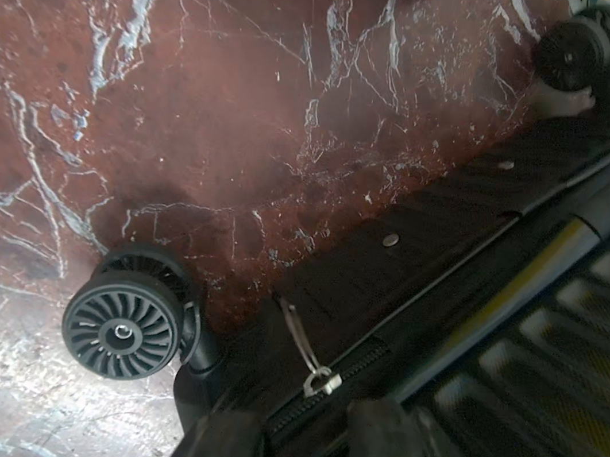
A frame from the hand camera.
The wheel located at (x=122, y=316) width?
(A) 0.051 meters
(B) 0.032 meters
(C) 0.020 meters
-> (A) 0.051 meters
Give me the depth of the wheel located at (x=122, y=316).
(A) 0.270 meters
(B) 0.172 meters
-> (B) 0.172 meters
